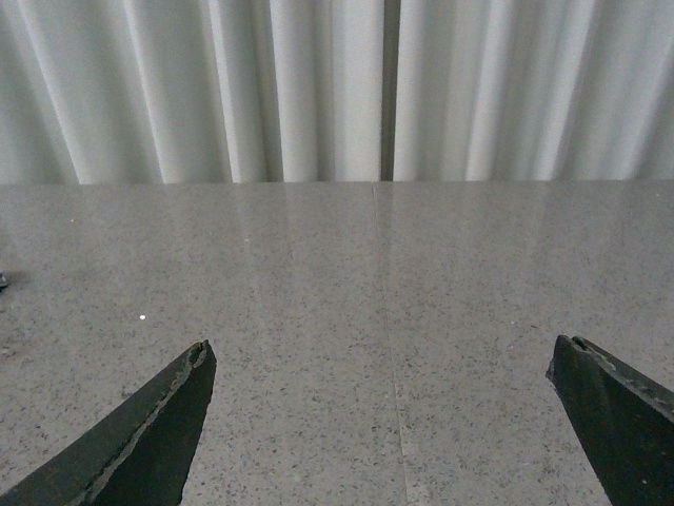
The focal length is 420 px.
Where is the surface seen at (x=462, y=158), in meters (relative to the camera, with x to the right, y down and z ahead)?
(0.200, -0.159, 0.668)

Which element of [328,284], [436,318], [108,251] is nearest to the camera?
[436,318]

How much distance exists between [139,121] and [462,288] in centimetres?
55.1

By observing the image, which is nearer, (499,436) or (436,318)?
(499,436)

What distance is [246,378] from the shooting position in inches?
12.13

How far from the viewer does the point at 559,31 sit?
1.890 ft

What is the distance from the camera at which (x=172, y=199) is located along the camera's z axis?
0.61 meters

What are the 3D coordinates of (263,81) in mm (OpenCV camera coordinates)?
(-110, -264, 625)

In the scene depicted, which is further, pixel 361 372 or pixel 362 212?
pixel 362 212

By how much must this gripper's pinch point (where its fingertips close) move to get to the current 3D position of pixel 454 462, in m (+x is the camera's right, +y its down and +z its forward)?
(0.062, 0.100, 0.149)

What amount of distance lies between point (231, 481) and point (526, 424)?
0.617ft

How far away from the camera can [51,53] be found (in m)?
0.57

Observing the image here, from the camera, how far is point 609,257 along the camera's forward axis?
0.46 m

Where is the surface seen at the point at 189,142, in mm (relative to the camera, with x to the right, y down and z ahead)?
(-232, -180, 654)

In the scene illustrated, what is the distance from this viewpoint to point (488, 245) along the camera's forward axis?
18.94 inches

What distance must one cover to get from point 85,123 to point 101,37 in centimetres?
12.6

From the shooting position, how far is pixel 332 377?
0.31m

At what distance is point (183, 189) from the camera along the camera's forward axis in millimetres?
637

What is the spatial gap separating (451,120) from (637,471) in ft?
2.08

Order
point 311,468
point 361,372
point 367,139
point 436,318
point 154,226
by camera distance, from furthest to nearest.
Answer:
point 367,139, point 154,226, point 436,318, point 361,372, point 311,468

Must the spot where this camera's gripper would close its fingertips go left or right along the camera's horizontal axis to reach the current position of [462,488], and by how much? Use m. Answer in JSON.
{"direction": "right", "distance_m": 0.063}

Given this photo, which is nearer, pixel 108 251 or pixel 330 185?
pixel 108 251

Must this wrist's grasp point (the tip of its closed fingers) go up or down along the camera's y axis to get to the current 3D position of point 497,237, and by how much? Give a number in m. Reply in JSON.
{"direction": "up", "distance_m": 0.047}

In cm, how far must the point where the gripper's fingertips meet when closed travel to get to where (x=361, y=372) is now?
22.1

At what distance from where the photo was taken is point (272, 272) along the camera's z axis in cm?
43.6

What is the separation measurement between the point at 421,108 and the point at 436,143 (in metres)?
0.07

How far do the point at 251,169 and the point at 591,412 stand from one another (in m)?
0.64
